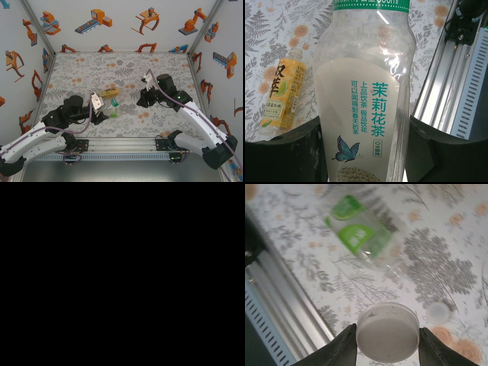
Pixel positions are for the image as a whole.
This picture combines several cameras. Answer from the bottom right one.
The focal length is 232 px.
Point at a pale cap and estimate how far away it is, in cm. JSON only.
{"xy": [388, 335], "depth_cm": 13.3}
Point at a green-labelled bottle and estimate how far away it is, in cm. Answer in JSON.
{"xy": [360, 232], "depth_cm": 30.7}
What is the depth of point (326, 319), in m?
0.390
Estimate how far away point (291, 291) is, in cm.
41.4
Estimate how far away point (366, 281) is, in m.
0.365
